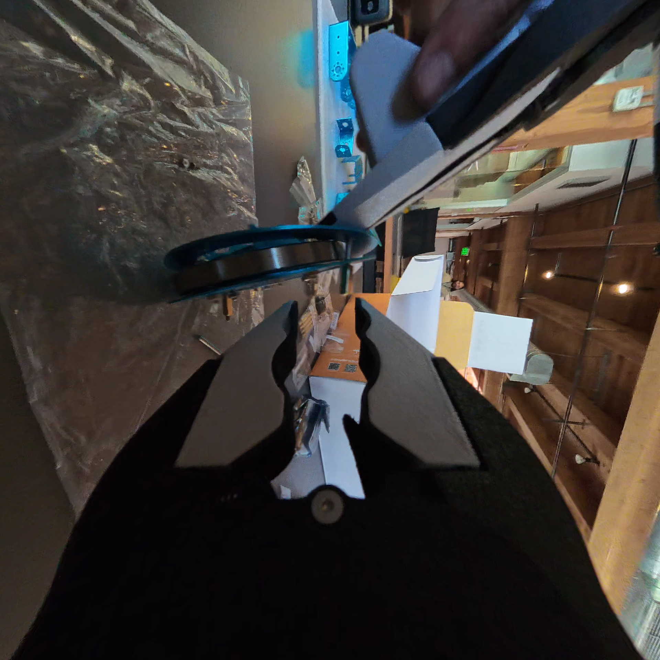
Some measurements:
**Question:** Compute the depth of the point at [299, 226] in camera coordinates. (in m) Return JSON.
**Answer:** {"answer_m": 0.110}

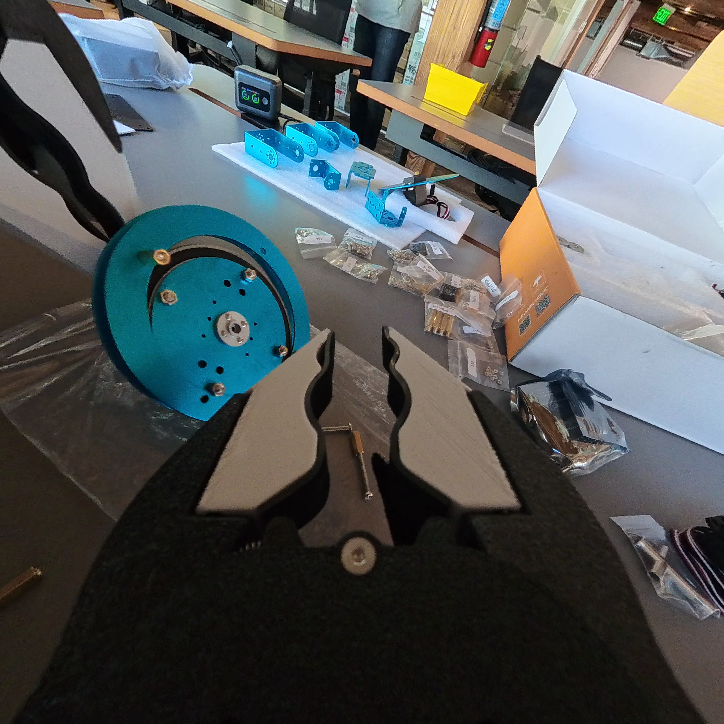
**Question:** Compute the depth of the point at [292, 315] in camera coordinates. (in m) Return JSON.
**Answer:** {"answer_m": 0.202}

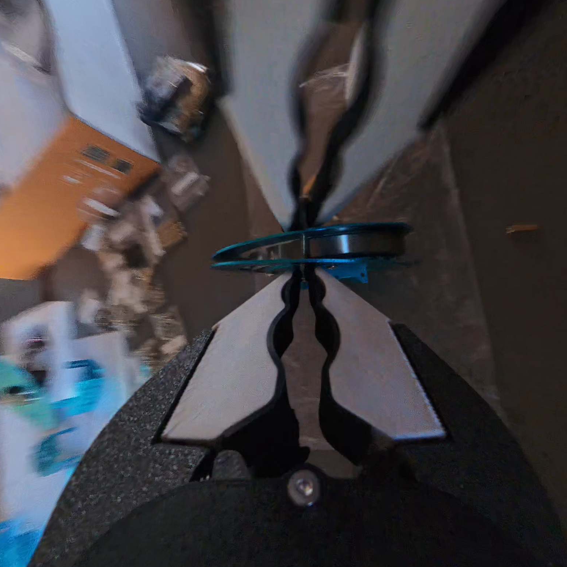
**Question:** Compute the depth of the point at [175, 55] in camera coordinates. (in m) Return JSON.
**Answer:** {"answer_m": 0.347}

